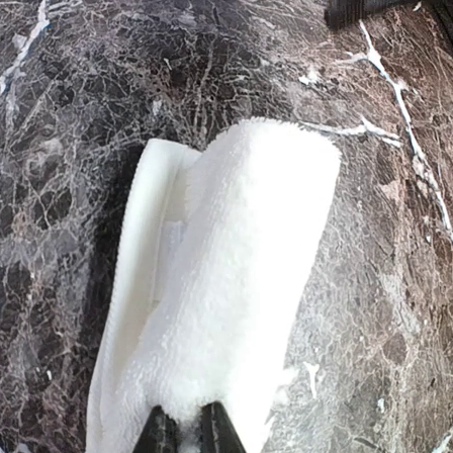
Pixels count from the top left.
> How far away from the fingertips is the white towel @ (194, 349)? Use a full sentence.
Right now, the white towel @ (194, 349) is 26 millimeters from the gripper tips.
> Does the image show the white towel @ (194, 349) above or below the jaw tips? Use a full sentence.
The white towel @ (194, 349) appears above the jaw tips in the image.
